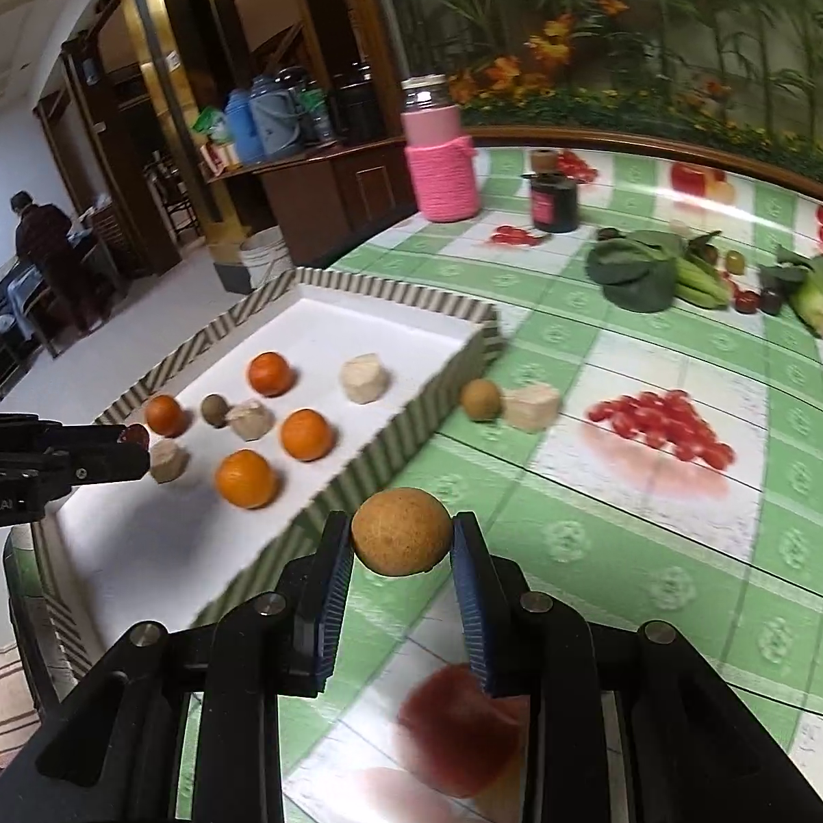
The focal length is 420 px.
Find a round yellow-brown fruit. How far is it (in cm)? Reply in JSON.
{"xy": [400, 530], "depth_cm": 10.8}
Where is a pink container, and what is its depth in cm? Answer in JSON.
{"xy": [442, 171], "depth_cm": 42.4}
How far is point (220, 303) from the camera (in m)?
2.287
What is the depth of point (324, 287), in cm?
36.6
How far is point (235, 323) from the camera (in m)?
0.354
